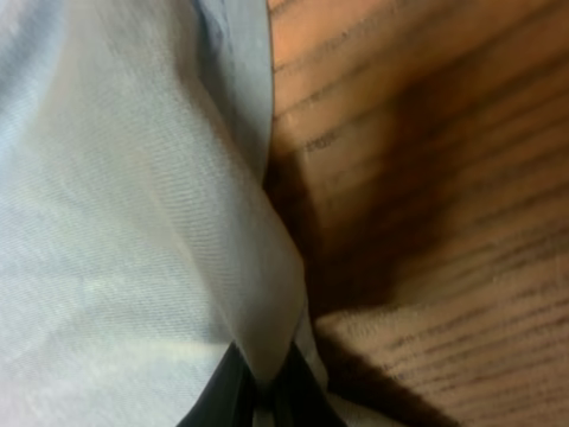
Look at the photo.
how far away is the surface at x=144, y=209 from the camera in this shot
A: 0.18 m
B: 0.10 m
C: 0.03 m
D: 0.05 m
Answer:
B
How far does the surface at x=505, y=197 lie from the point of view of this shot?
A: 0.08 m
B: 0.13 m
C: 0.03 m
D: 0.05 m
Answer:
A
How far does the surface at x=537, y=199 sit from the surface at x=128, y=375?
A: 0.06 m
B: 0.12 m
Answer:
B
